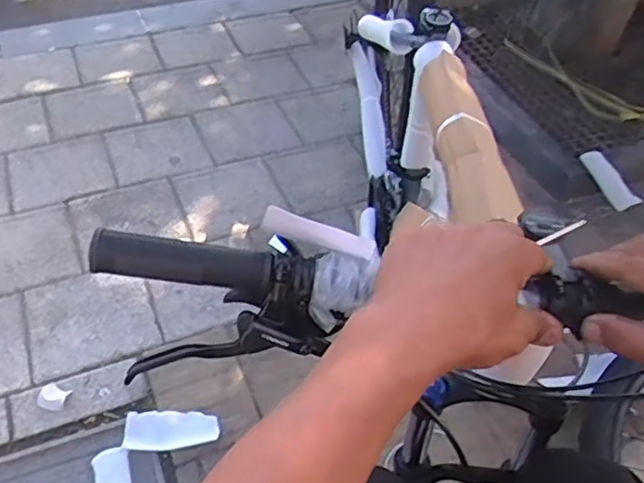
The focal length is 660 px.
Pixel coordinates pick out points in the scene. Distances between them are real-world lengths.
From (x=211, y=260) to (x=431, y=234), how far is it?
0.501 ft

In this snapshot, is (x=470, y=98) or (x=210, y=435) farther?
(x=210, y=435)

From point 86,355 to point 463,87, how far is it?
2.865 feet

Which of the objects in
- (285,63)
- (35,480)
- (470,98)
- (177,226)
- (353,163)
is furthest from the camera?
(285,63)

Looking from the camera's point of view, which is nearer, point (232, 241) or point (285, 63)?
point (232, 241)

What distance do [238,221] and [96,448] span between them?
1.970 ft

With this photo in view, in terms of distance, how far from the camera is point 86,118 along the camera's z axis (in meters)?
1.79

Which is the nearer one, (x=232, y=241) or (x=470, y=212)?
(x=470, y=212)

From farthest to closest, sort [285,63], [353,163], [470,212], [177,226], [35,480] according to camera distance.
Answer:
1. [285,63]
2. [353,163]
3. [177,226]
4. [35,480]
5. [470,212]

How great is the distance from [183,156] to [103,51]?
59.3cm

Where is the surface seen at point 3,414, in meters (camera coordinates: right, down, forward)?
(-0.578, 0.313, 1.175)

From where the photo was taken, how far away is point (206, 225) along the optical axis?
151.7cm

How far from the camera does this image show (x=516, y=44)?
2.24 m

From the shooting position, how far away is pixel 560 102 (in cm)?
192.4

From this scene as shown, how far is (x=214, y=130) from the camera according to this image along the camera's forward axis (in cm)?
175.9

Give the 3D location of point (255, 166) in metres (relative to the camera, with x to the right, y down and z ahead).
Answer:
(-0.169, -0.190, 1.653)

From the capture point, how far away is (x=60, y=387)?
1.21 m

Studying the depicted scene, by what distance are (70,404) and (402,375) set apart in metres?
0.99

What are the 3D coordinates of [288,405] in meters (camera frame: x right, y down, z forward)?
(-0.019, 0.093, 0.369)

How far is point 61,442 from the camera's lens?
1147mm

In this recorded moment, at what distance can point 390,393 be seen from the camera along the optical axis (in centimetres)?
37.1

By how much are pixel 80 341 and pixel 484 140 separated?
91.0 centimetres

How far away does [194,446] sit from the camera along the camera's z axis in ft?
3.73
